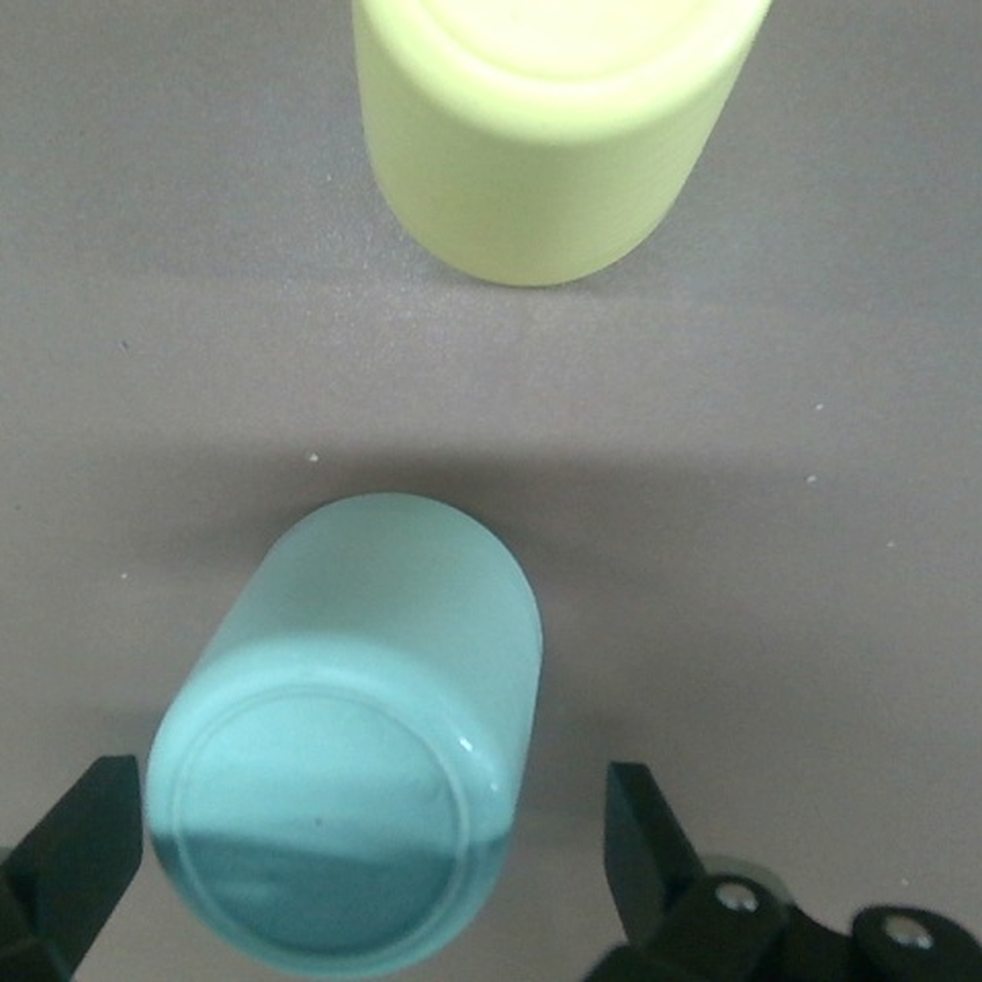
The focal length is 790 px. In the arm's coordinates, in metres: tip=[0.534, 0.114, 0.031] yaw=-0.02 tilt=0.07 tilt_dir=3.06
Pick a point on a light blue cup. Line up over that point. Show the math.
Light blue cup: at (334, 776)
Going straight down, the gripper lands at: (380, 782)
Gap right in the picture ≈ 0.000 m
Gap up in the picture ≈ 0.025 m
Picture right, in the arm's axes = (cos(yaw), sin(yaw)) = (cos(-0.02), sin(-0.02)) = (1.000, -0.020)
Picture up, in the arm's axes = (-sin(yaw), cos(yaw)) = (0.020, 1.000)
Move = gap right × picture right + gap up × picture up = 0.000 × (1.000, -0.020) + 0.025 × (0.020, 1.000) = (0.001, 0.025) m
Target = tip + move = (0.534, 0.114) + (0.001, 0.025) = (0.535, 0.139) m
Length of the move = √(0.001² + 0.025²) = 0.025 m
Lined up to begin with (within 0.02 m)? 0.025 ≥ 0.02, so no
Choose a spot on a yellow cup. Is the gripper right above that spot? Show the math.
Yellow cup: at (539, 127)
Going straight down, the gripper lands at: (380, 782)
Gap right in the picture ≈ 0.029 m
Gap up in the picture ≈ 0.114 m
Picture right, in the arm's axes = (cos(yaw), sin(yaw)) = (cos(-0.02), sin(-0.02)) = (1.000, -0.020)
Picture up, in the arm's axes = (-sin(yaw), cos(yaw)) = (0.020, 1.000)
Move = gap right × picture right + gap up × picture up = 0.029 × (1.000, -0.020) + 0.114 × (0.020, 1.000) = (0.031, 0.113) m
Target = tip + move = (0.534, 0.114) + (0.031, 0.113) = (0.565, 0.227) m
Length of the move = √(0.031² + 0.113²) = 0.117 m
Lined up (within 0.02 m)? 0.117 ≥ 0.02, so no
